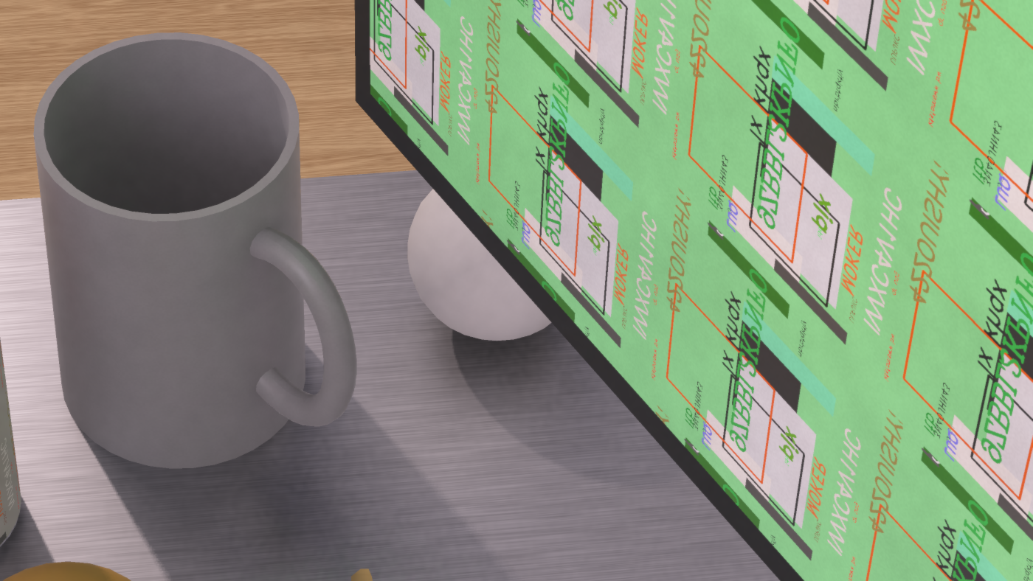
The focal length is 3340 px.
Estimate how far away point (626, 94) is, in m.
0.827
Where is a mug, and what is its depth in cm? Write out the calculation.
Pixel: (187, 287)
Endpoints: (127, 38), (231, 459)
Apparent size = sqrt((231 - 127)**2 + (459 - 38)**2) = 434 px
Physical size ~ 13.8 cm
Distance from the camera = focal length * physical size / apparent size = 3340 * 13.8 / 434 = 106.2 cm
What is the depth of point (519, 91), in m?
0.879
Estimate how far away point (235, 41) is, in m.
2.175
